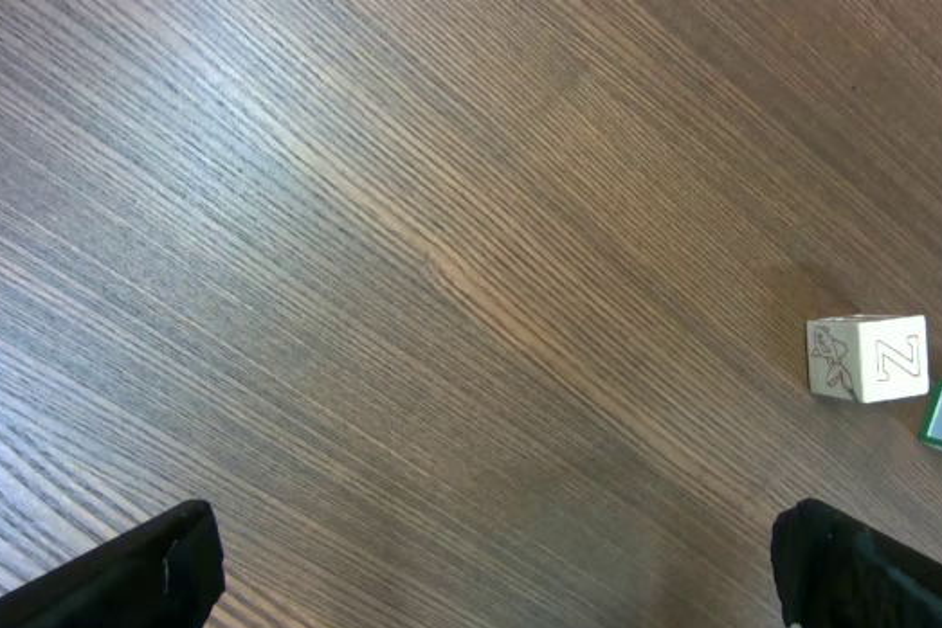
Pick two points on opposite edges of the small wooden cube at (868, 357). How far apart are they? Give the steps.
Real span ≈ 3.2 cm
Opposite edges: (868, 315), (868, 402)
Apparent span = 402 − 315 = 87 px
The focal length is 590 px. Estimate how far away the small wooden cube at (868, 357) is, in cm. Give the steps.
Distance = focal length × real span / apparent span = 590 × 3.2 / 87 = 21.7 cm
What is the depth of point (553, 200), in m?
0.22
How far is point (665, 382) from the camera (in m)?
0.23
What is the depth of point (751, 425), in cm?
23.6
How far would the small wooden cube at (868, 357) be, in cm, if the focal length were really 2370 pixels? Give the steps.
Distance = focal length × real span / apparent span = 2370 × 3.2 / 87 = 87.2 cm
